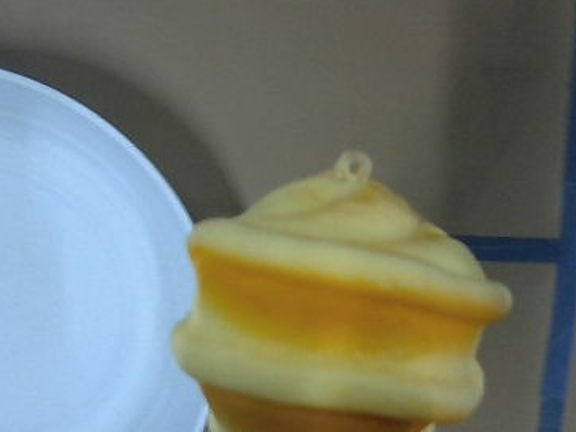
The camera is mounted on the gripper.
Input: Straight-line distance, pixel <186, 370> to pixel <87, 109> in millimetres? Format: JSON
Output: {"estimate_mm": 162}
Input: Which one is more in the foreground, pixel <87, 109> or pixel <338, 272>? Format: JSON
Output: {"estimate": "pixel <338, 272>"}
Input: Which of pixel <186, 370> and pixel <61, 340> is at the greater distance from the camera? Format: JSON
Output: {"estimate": "pixel <61, 340>"}
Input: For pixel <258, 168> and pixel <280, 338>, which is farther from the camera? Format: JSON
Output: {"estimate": "pixel <258, 168>"}
